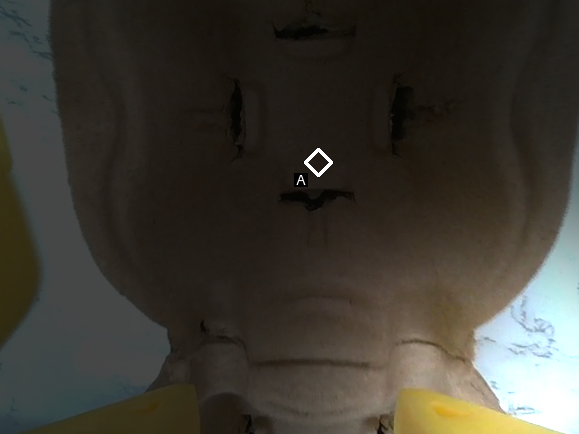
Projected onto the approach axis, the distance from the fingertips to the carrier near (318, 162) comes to 6.0 centimetres.
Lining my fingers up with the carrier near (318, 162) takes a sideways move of 0.6 centimetres to the right.
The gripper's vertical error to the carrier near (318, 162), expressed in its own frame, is 3.6 centimetres up.
